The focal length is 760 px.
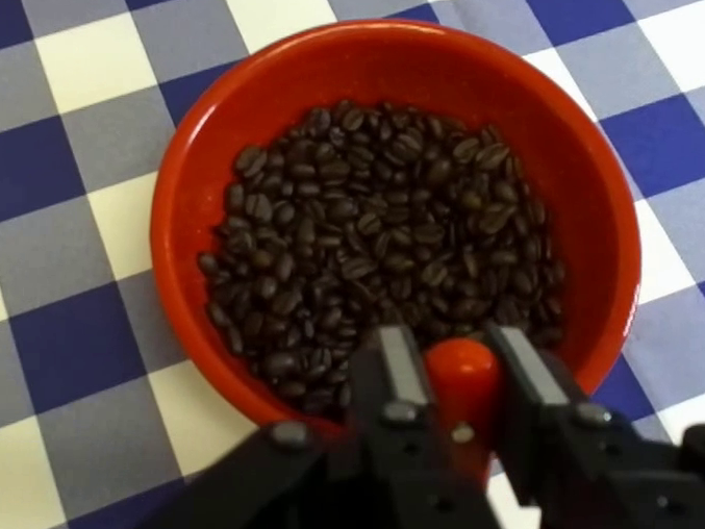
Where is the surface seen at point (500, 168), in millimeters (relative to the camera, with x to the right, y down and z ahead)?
(58, -38, 310)

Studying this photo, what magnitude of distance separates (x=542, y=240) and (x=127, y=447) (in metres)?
0.176

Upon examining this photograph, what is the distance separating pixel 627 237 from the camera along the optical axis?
0.272 metres

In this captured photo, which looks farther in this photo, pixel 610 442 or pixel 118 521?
pixel 118 521

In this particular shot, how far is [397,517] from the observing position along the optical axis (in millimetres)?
96

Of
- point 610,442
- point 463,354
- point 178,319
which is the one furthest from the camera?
point 178,319

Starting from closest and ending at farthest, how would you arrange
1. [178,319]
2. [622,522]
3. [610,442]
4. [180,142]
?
1. [622,522]
2. [610,442]
3. [178,319]
4. [180,142]

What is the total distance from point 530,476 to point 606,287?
14.9cm

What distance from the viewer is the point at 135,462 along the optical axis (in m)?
0.278

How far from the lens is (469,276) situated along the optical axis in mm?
294

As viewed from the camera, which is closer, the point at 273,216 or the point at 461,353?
the point at 461,353

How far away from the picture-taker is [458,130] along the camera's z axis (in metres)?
0.312

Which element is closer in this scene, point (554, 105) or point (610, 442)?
point (610, 442)

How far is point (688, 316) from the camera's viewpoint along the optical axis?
0.320 metres

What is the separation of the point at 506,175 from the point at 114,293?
0.164 meters

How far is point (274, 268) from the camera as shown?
0.287 meters

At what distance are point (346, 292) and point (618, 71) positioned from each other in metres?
0.171

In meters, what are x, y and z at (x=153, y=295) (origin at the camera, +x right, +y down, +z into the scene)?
(-0.080, 0.012, 0.303)

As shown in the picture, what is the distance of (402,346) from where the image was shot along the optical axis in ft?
0.521

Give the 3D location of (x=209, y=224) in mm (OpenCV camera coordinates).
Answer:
(-55, -15, 291)

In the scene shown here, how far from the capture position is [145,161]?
1.066 ft

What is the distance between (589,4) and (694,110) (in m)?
0.071

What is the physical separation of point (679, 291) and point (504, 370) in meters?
0.200
